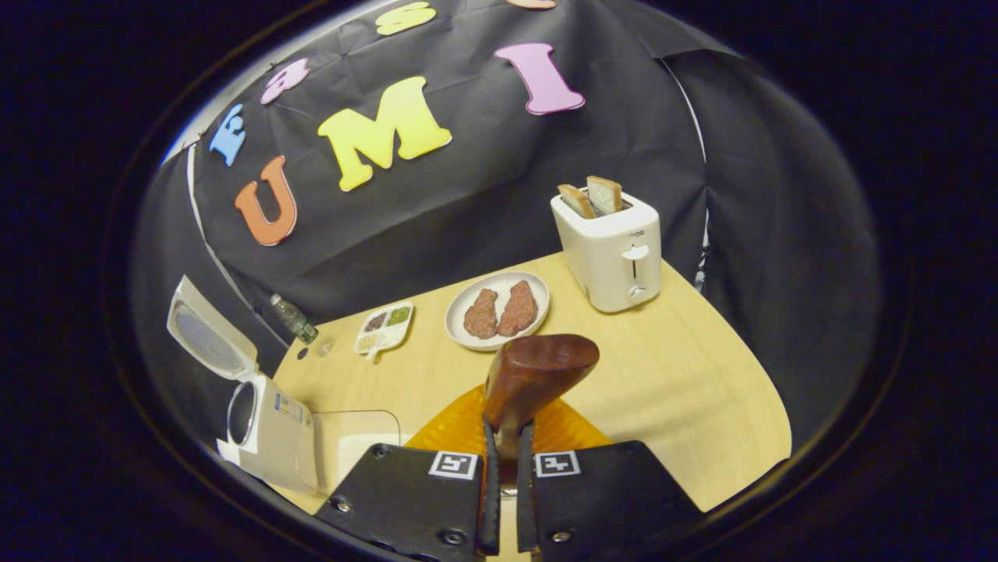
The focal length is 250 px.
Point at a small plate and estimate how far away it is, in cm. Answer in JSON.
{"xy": [497, 282], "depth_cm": 53.3}
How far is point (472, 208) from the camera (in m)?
0.645
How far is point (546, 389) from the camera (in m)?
0.070
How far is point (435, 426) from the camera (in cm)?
9.2
